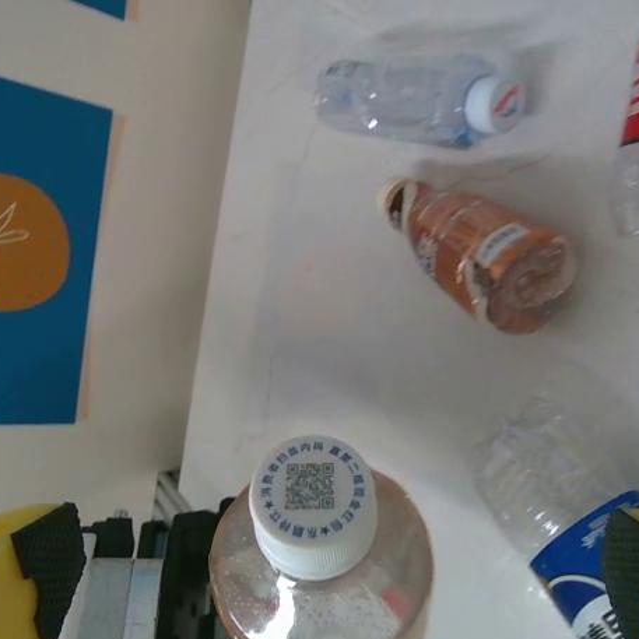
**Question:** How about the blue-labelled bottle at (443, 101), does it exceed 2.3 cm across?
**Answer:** yes

